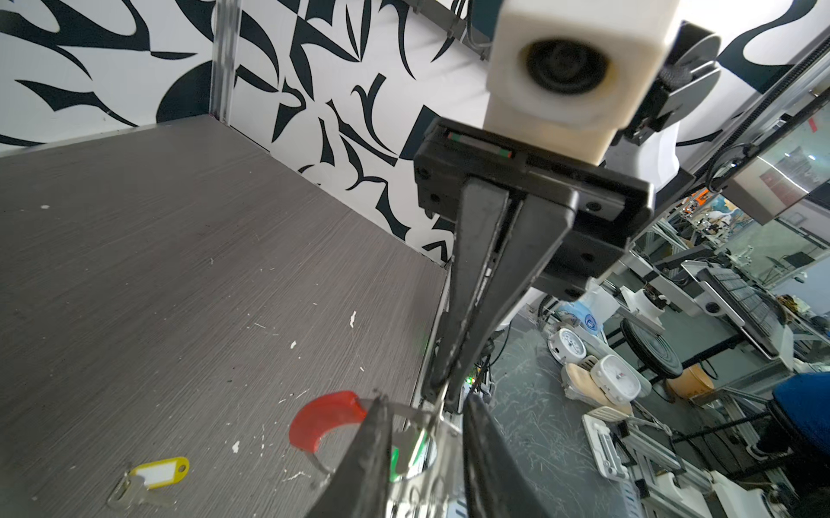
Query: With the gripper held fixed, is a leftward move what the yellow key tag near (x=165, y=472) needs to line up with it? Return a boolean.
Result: False
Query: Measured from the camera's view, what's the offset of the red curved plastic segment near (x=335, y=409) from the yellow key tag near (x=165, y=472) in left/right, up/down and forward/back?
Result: 228 millimeters right; 148 millimeters up; 168 millimeters back.
